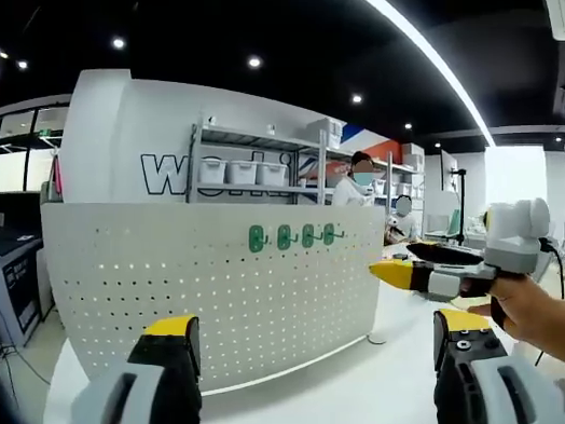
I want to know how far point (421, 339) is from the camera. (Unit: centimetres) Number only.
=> 48
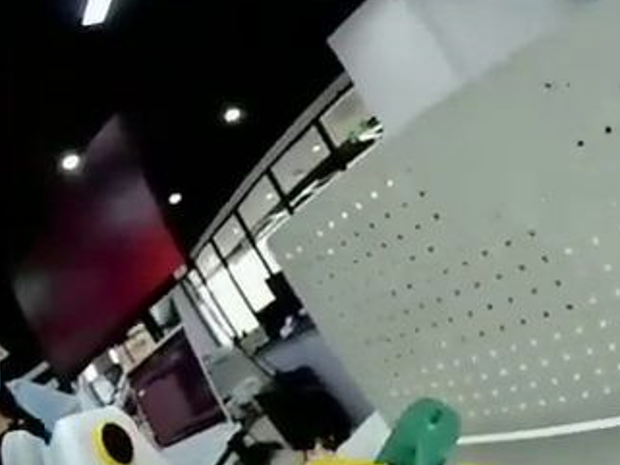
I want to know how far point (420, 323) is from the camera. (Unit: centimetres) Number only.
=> 44
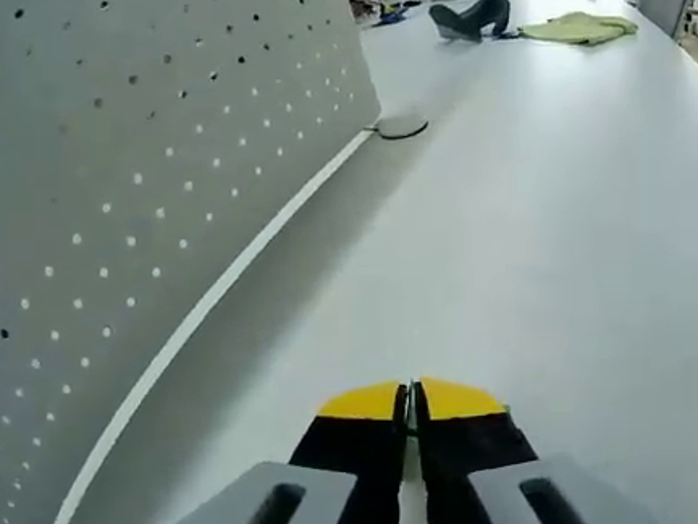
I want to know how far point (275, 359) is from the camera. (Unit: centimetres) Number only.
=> 18
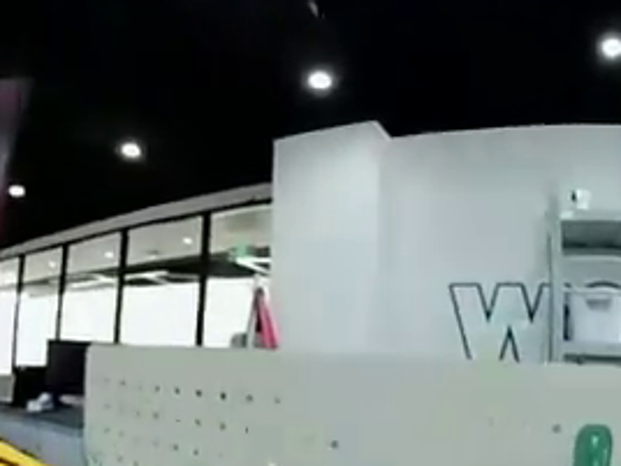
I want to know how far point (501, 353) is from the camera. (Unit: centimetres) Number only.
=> 247
